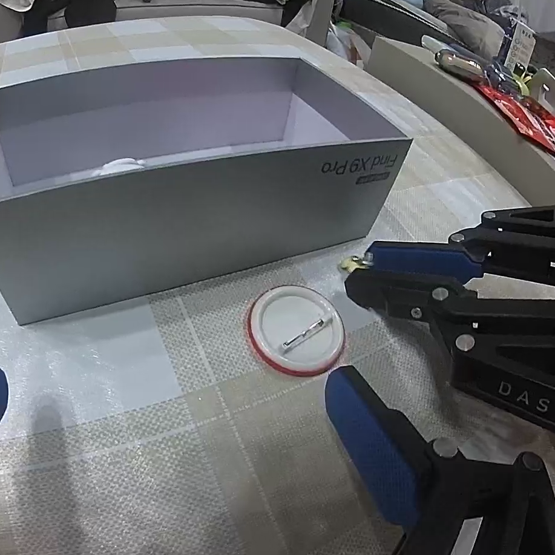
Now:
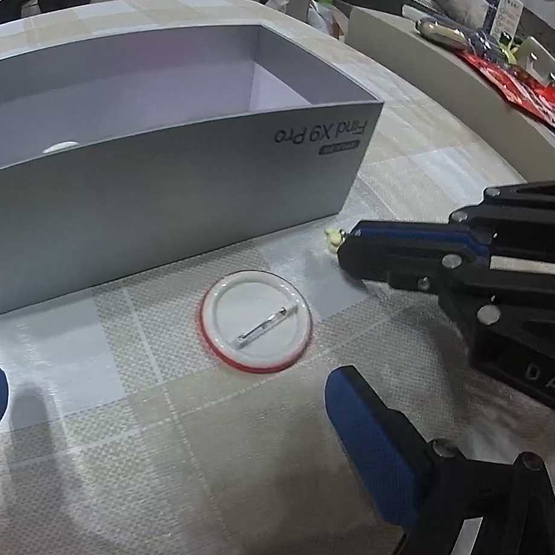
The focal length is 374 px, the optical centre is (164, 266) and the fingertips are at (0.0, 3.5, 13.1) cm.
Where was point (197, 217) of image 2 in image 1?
[247, 236]
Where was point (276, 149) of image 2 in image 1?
[318, 179]
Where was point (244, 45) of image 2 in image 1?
[283, 76]
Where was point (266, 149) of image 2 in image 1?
[307, 178]
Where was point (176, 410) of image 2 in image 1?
[228, 407]
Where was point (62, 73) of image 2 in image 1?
[111, 93]
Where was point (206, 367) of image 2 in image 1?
[254, 369]
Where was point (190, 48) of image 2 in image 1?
[232, 78]
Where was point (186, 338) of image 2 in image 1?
[236, 343]
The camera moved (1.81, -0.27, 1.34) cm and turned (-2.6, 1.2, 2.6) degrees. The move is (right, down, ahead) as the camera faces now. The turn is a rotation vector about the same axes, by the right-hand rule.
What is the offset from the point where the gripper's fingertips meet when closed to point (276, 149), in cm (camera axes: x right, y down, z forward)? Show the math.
Same point in image 1: (318, 179)
Lens distortion: too large to triangulate
Estimated depth: about 12.1 cm
Right of the camera: about 3.9 cm
Down from the camera: about -4.0 cm
From the fingertips = (right, down, depth) - fingertips = (3.9, -4.0, 12.1) - (0.0, 3.5, 13.1) = (3.9, -7.5, -1.0) cm
Between the fingers? no
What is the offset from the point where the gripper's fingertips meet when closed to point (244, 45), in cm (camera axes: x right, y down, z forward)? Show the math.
Same point in image 1: (283, 76)
Lens distortion: too large to triangulate
Estimated depth: about 18.1 cm
Right of the camera: about 4.5 cm
Down from the camera: about -12.5 cm
From the fingertips = (right, down, depth) - fingertips = (4.5, -12.5, 18.1) - (0.0, 3.5, 13.1) = (4.5, -16.0, 5.0) cm
Between the fingers? no
